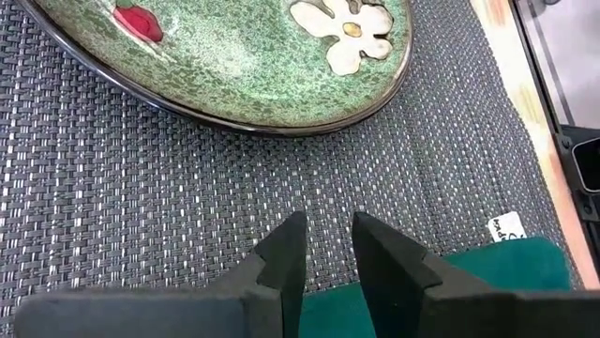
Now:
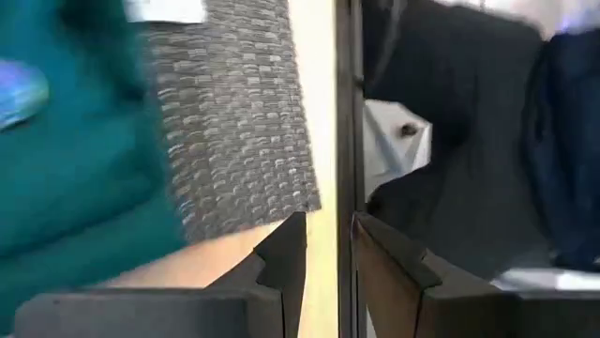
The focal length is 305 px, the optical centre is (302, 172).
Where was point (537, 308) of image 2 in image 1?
on the gripper
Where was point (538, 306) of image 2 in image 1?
on the gripper
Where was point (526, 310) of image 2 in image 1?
on the gripper
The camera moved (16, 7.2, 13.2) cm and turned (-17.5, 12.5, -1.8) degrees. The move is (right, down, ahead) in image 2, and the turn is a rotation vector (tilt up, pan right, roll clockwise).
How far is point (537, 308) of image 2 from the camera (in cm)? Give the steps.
Match in image 1: it moves with the camera, so can't triangulate
Depth ~ 3.5 cm
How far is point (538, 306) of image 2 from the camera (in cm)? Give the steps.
Match in image 1: it moves with the camera, so can't triangulate
Depth ~ 3.5 cm
